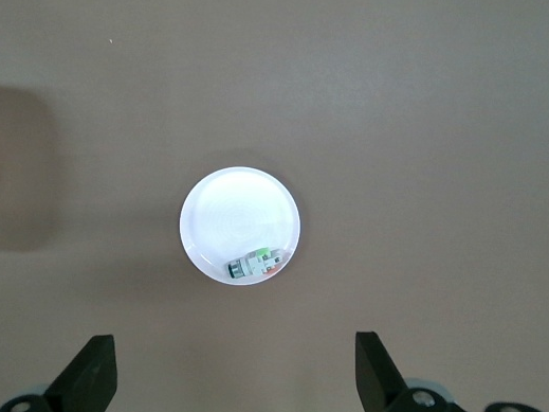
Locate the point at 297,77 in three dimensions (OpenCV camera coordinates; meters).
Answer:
(0.035, -0.192, 0.610)

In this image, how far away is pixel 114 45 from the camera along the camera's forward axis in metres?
0.597

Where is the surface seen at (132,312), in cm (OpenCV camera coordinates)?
(-23.0, 17.3, 66.2)

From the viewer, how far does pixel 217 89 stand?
610mm

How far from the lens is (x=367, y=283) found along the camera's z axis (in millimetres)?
662

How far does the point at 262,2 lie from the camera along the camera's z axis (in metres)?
0.592

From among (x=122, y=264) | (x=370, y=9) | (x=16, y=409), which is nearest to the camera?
(x=16, y=409)

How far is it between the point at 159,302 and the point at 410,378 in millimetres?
433

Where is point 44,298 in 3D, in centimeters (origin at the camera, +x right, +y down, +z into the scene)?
(-37.2, 14.9, 65.4)

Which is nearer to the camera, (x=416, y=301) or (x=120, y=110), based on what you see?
(x=120, y=110)

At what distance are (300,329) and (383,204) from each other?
241mm

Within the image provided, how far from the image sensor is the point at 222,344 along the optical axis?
67.4cm

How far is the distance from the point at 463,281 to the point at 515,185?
0.556 feet

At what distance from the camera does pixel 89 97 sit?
608mm

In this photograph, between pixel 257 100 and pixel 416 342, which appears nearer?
pixel 257 100

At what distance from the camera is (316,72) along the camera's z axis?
0.609 metres

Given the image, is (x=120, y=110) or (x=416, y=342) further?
(x=416, y=342)

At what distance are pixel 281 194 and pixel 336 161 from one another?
98mm

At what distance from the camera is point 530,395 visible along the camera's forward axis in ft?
2.294

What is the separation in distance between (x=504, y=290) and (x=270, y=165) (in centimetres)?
42.7

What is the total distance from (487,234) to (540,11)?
13.46 inches

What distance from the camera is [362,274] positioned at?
2.166ft

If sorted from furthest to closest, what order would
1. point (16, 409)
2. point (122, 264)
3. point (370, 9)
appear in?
point (122, 264), point (370, 9), point (16, 409)
